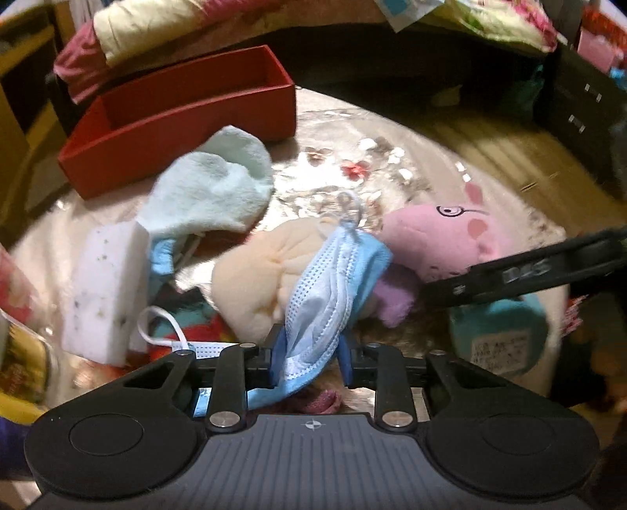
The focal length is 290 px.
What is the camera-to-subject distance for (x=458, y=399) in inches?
2.46

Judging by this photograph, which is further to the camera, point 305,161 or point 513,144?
point 513,144

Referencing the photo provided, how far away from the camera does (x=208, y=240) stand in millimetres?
244

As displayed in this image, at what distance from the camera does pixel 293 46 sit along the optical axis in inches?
18.50

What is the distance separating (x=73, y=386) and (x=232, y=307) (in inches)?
6.66

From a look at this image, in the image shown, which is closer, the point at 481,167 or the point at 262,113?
the point at 262,113

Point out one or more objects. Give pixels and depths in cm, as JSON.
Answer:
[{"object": "blue pleated face mask", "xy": [325, 297], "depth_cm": 13.6}, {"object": "long red cardboard box", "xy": [176, 114], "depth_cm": 24.0}]

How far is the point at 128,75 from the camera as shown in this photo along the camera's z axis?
1.165ft

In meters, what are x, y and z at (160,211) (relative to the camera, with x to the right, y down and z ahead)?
(-0.129, -0.045, 0.222)

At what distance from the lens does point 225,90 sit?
14.98 inches

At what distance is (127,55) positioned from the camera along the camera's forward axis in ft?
1.046

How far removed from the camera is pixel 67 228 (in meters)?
0.247

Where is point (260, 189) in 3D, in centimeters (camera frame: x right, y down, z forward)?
(-4.8, -6.9, 25.9)

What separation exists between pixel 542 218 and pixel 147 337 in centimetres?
43.7

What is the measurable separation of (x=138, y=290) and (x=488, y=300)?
20.9 cm

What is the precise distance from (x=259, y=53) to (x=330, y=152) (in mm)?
214

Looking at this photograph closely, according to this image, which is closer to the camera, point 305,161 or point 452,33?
point 305,161

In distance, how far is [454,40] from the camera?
0.574m
